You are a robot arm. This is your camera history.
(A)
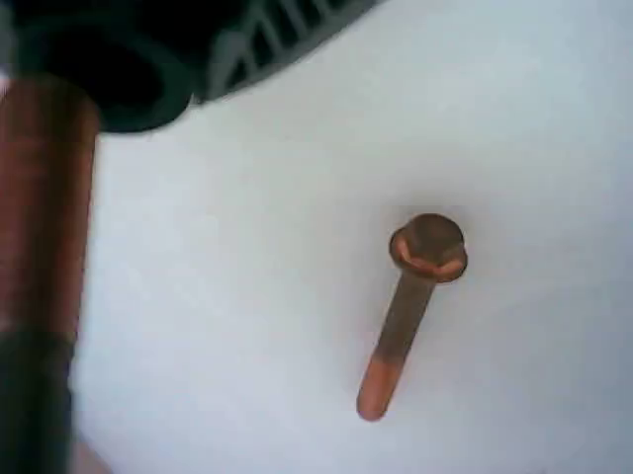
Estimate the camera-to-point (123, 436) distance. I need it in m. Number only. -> 0.191
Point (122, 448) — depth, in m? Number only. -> 0.188
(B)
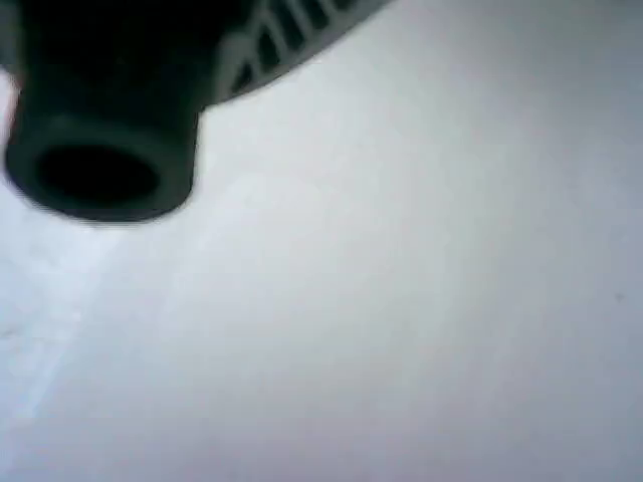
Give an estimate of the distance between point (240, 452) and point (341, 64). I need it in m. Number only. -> 0.203
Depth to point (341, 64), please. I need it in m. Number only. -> 0.223
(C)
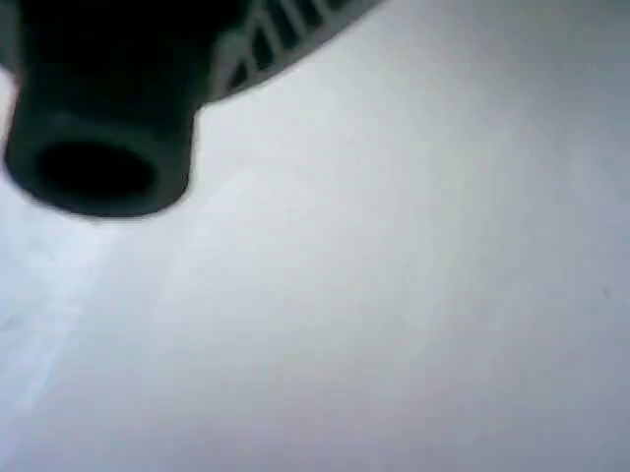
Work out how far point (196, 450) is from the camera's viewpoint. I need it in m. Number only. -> 0.232
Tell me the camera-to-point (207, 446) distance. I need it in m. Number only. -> 0.233
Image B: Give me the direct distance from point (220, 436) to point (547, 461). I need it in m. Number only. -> 0.179
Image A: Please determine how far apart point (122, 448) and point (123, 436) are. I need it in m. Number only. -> 0.005
